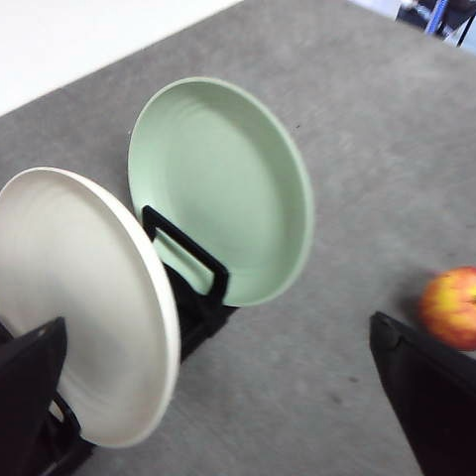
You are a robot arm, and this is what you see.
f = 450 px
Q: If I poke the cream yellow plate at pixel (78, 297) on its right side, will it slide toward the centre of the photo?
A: No.
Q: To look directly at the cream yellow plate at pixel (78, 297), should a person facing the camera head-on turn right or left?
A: Right.
